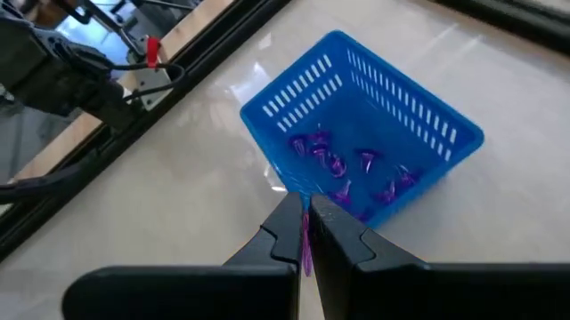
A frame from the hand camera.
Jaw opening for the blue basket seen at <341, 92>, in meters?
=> About 0.113 m
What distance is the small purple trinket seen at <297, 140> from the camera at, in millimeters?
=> About 283 mm
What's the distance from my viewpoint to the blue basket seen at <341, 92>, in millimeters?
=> About 284 mm
